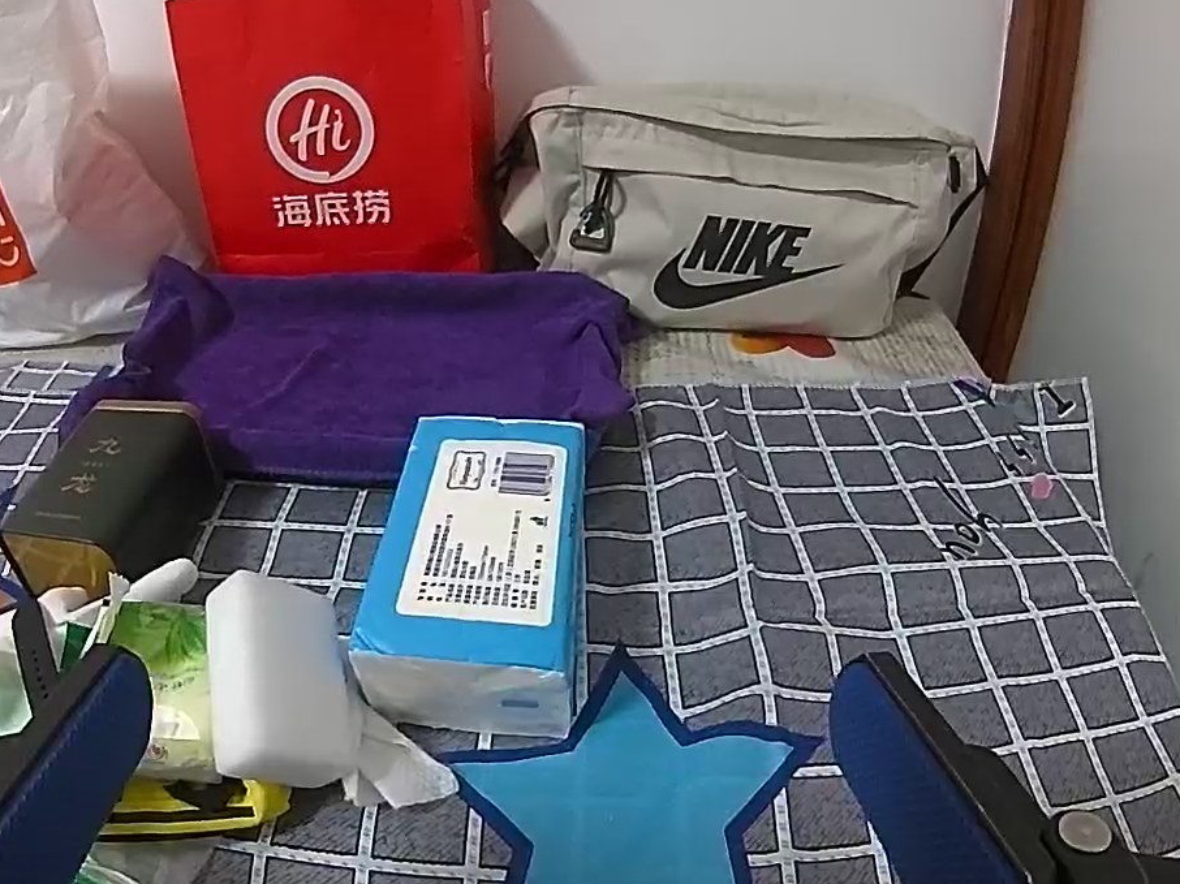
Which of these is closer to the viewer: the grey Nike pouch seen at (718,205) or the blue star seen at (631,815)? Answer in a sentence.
The blue star is closest.

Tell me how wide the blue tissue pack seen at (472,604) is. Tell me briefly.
9.2 centimetres wide.

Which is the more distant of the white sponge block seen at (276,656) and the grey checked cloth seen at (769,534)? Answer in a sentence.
I'd go with the grey checked cloth.

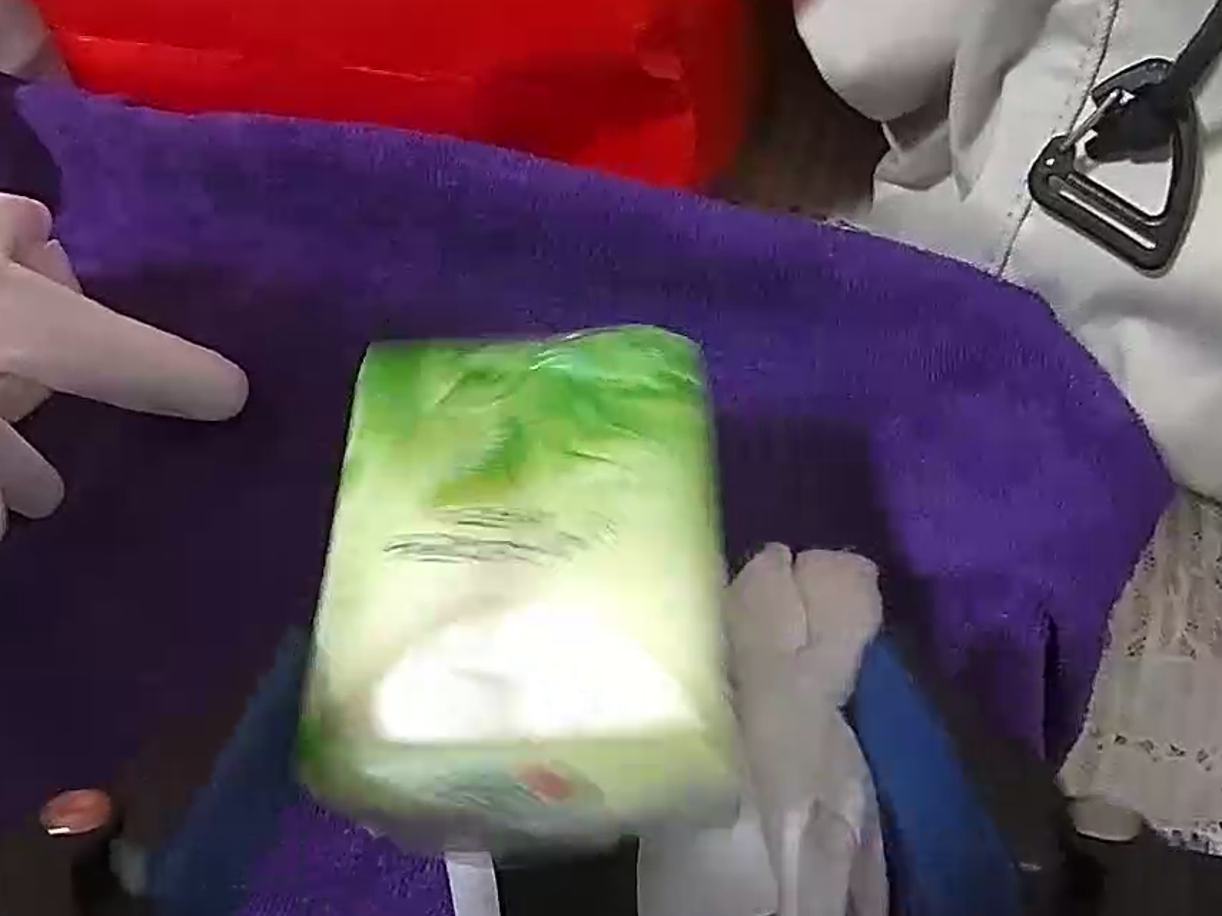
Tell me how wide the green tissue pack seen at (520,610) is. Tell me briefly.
5.1 centimetres wide.

